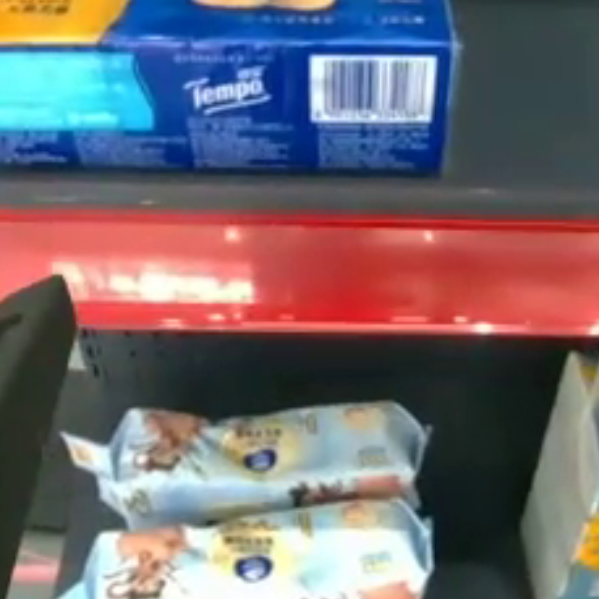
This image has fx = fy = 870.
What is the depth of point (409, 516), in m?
0.571
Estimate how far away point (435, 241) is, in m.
0.284
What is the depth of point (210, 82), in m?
0.267
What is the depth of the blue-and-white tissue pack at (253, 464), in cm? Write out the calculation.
Actual size ≈ 24.1 cm
Edge pixels: (85, 469), (420, 461)
Size in the image = √((420 − 85)² + (469 − 461)²) = 335 px
Distance = focal length × actual size ÷ size in the image = 870 × 24.1 ÷ 335 = 62.6 cm
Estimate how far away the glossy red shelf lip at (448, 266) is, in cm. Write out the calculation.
Actual size ≈ 3.7 cm
Edge pixels: (447, 330), (449, 217)
Size in the image = √((449 − 447)² + (330 − 217)²) = 113 px
Distance = focal length × actual size ÷ size in the image = 870 × 3.7 ÷ 113 = 28.5 cm
